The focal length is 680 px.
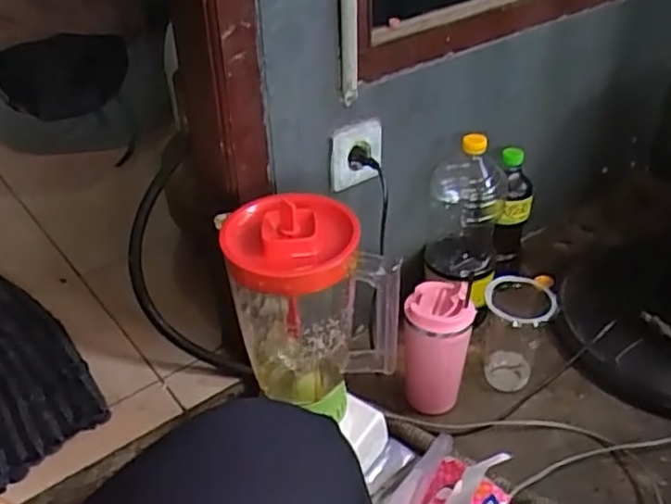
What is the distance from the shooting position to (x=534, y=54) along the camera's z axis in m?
0.992

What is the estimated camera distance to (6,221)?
3.812 ft

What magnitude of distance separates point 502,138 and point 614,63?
25.9 cm

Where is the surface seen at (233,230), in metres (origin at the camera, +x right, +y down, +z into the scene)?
(-0.096, -0.020, 0.640)

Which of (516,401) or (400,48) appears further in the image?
(516,401)

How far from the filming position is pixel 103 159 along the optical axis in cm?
139.5

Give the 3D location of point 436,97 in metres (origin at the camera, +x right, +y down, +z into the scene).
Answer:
(0.139, -0.212, 0.933)

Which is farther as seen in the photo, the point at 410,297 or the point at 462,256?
the point at 462,256

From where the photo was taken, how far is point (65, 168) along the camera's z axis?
1.434 metres

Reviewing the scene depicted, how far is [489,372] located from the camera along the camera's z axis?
0.965 m

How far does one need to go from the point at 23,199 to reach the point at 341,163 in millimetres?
745

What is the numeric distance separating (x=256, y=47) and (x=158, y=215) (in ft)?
1.821

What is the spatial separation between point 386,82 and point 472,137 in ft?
0.463

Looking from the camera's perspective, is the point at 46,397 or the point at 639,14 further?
the point at 639,14

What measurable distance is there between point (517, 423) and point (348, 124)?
0.444 m

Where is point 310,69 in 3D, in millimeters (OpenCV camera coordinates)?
(-28, -211, 784)

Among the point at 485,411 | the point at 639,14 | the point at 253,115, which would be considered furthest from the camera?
the point at 639,14

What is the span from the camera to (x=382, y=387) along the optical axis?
94.0 centimetres

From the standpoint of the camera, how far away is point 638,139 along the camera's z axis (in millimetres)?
1322

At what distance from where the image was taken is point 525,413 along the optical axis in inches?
35.85

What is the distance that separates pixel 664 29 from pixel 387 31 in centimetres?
65.5

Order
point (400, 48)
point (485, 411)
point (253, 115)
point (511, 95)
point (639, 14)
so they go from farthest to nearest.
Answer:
point (639, 14)
point (511, 95)
point (485, 411)
point (400, 48)
point (253, 115)

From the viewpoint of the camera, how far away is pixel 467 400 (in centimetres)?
94.1
